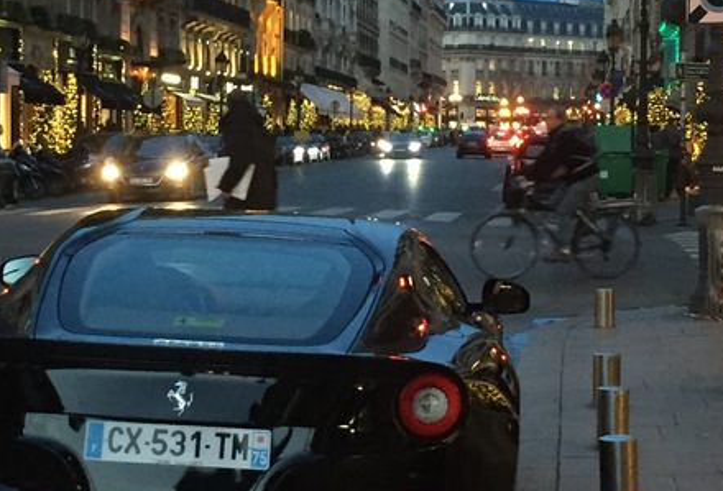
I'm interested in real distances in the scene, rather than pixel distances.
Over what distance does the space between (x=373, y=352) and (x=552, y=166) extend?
14.0 meters

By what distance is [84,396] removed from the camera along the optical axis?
525 cm

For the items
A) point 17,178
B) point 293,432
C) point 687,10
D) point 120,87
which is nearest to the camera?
point 293,432

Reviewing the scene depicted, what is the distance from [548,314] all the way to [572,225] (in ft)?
9.91

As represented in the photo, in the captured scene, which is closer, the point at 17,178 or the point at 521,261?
the point at 521,261

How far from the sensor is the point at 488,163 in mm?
77198

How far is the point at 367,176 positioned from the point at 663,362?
44.8 m

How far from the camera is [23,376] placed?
5.32m

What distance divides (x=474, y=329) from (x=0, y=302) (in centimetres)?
157

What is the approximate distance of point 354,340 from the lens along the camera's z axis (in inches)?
215

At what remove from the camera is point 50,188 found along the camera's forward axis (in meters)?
44.0

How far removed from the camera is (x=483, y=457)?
551 cm

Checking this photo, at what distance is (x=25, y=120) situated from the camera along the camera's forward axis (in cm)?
5875

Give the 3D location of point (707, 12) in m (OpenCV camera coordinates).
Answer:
(2.20, -1.49, 12.32)

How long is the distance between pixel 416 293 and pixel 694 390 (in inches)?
204

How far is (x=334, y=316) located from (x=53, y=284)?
883mm

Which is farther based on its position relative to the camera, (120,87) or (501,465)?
(120,87)

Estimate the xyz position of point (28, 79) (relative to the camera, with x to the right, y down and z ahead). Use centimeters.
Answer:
(-976, -487, 5622)

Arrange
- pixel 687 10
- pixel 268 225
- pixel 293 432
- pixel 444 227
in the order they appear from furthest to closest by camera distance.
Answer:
1. pixel 444 227
2. pixel 687 10
3. pixel 268 225
4. pixel 293 432

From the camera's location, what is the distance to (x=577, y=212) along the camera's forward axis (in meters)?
19.4

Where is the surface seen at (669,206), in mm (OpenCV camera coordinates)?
(5881, -754, 36913)

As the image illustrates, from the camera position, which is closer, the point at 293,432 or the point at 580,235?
the point at 293,432

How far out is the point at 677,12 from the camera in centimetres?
5705
